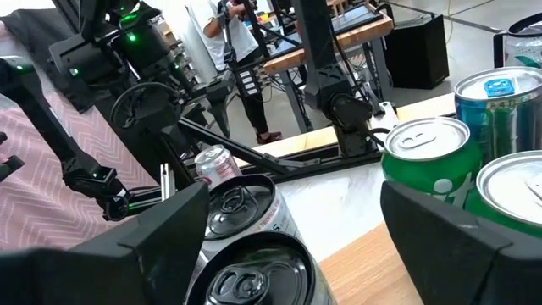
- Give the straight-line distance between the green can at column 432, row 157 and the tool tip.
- 10.9 cm.
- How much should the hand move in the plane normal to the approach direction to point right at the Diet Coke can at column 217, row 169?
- Left: 9.7 cm; down: 12.6 cm.
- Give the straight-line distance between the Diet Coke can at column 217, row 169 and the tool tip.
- 35.0 cm.
